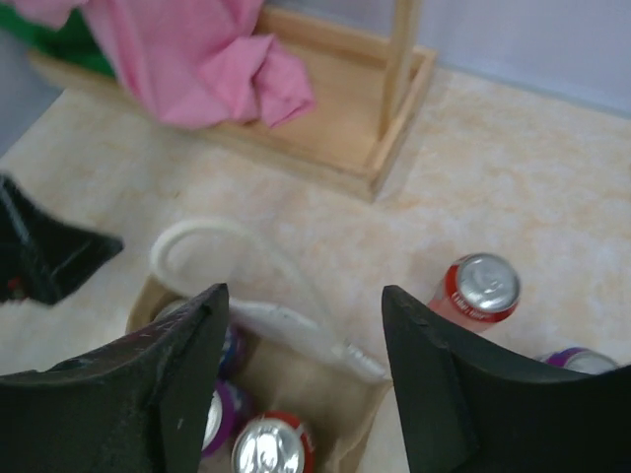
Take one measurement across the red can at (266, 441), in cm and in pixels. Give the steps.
Real span: about 5.8 cm
Edge pixels: (236, 441), (312, 441)
Apparent span = 312 - 236 = 76 px
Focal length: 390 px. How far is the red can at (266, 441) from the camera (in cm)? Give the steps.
Distance from the camera = focal length * real span / apparent span = 390 * 5.8 / 76 = 29.8 cm
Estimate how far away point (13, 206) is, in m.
0.254
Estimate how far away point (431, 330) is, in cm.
9.7
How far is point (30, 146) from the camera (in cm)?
57.4
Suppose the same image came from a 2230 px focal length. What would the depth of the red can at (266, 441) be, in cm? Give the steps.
Distance from the camera = focal length * real span / apparent span = 2230 * 5.8 / 76 = 170.2 cm
